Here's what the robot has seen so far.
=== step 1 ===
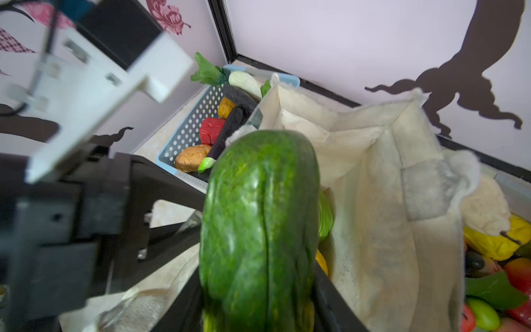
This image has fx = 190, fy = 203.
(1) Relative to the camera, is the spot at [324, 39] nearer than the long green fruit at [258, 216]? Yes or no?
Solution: No.
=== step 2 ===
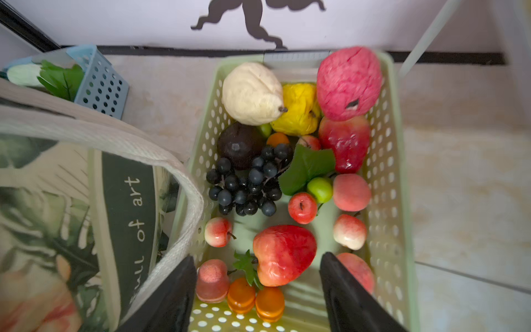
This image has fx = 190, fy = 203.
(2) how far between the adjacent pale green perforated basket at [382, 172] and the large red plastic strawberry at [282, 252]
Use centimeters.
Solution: 12.9
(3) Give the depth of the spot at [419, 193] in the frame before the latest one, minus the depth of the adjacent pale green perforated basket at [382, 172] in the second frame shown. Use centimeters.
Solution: -6.1
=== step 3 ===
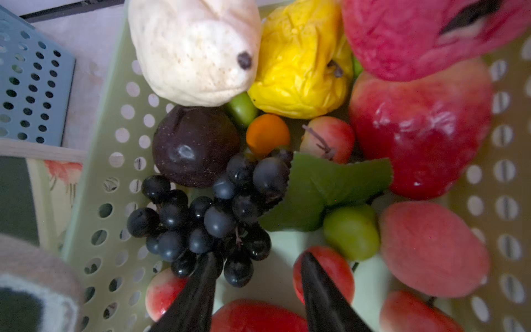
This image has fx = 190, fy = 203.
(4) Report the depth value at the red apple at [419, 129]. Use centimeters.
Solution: 8.6
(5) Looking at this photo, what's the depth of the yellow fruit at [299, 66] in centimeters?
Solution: 9.4
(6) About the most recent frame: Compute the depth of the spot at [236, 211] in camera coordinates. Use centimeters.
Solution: 10.1
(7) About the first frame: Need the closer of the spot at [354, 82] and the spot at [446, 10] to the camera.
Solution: spot at [446, 10]
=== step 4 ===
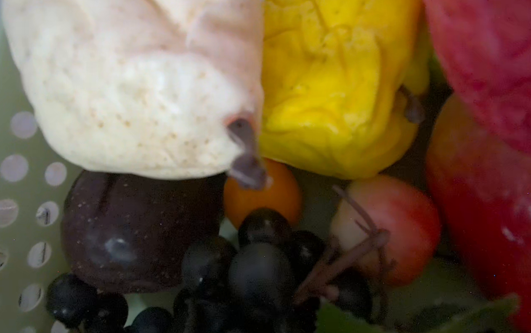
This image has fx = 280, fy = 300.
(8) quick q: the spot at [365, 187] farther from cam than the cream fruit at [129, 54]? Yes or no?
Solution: Yes.
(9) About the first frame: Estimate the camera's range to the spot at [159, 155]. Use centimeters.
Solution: 38.4
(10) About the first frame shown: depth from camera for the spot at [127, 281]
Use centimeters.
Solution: 10.6
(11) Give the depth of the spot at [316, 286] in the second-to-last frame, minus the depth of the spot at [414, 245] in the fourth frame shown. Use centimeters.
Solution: -2.1
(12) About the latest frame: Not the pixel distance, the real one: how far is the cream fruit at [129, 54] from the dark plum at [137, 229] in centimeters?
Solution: 5.6
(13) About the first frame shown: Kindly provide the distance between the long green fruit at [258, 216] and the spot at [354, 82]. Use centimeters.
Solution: 50.0
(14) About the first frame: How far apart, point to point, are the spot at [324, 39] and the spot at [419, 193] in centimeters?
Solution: 41.8
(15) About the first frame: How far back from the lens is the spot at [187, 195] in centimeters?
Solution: 12.7
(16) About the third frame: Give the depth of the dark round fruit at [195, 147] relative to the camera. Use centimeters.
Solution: 11.1
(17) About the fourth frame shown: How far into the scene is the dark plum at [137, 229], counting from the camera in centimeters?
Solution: 8.8
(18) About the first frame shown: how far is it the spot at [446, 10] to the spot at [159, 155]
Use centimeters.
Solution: 54.5
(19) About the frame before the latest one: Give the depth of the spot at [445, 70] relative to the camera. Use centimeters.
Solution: 8.2
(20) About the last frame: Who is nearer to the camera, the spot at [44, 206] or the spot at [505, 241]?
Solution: spot at [505, 241]
